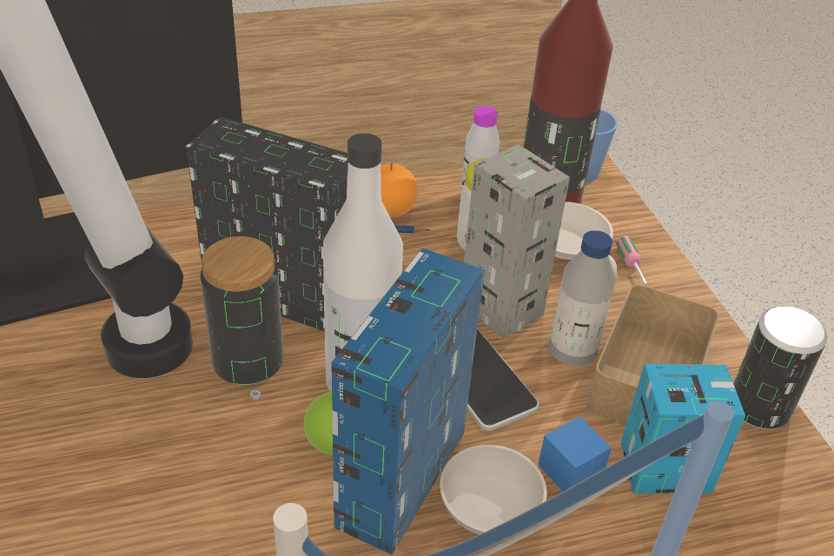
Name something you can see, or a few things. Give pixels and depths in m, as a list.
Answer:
- bottle [358, 250]: 0.862 m

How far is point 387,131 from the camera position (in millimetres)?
1535

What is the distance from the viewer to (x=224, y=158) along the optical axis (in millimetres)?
965

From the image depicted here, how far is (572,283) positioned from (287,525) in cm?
45.7

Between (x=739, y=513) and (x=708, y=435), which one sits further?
(x=739, y=513)

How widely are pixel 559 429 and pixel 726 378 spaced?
0.165 m

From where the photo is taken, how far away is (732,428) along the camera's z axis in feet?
2.823

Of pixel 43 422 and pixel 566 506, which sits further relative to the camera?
pixel 43 422

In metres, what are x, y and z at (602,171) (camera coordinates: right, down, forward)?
(0.262, -0.151, 1.336)

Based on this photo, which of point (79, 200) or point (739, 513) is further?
point (739, 513)

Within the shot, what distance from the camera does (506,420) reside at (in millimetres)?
975

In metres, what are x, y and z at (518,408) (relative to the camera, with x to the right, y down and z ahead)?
(0.106, 0.137, 0.986)

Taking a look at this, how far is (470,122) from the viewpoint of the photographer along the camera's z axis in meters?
1.568

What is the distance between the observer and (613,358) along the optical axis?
3.463ft

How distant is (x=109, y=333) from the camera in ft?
3.288

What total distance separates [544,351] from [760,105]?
2.633 m

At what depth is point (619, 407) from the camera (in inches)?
38.33

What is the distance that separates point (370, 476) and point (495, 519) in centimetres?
15.6
